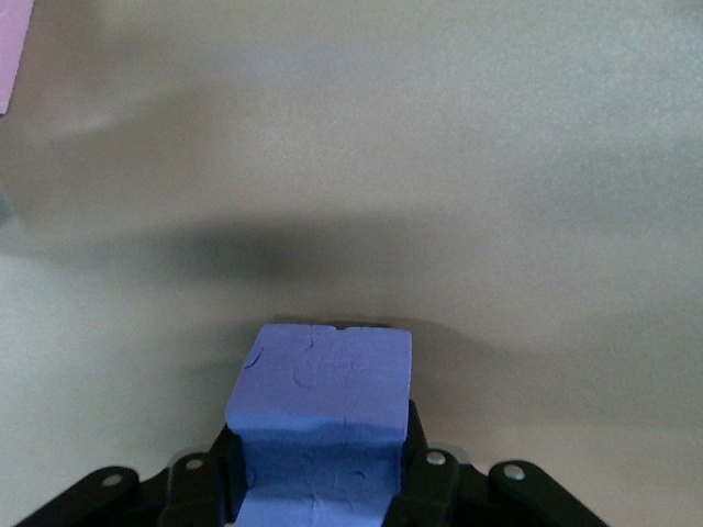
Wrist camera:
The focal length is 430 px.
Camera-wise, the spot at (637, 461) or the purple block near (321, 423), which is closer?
The purple block near (321, 423).
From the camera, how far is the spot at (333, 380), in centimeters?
14.1 centimeters.
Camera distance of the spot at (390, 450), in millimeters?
126 millimeters.
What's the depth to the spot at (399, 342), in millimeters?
163 millimeters.
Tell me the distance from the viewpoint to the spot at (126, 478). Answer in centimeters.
10.6 centimeters.
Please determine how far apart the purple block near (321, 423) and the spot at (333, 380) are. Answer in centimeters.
1.7 centimeters.
